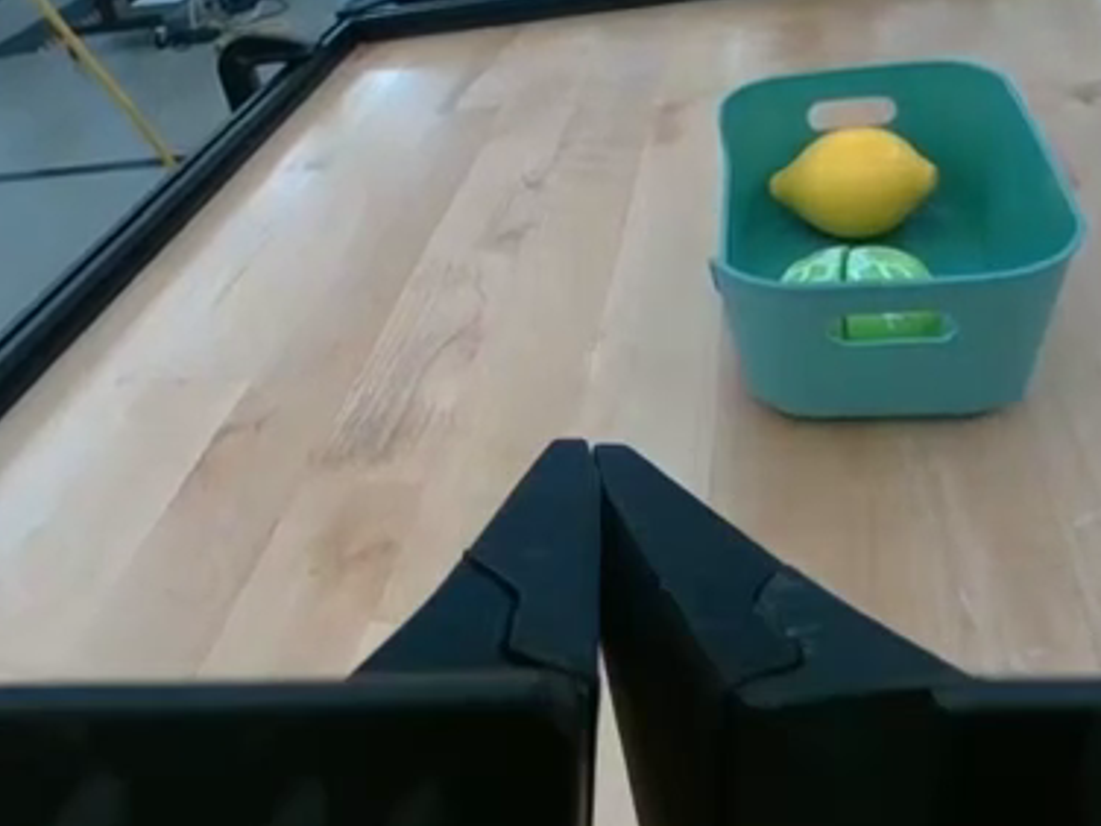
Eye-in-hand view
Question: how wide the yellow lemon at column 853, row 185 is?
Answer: About 4.5 centimetres across.

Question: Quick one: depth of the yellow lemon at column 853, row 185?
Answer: Approximately 35.3 centimetres.

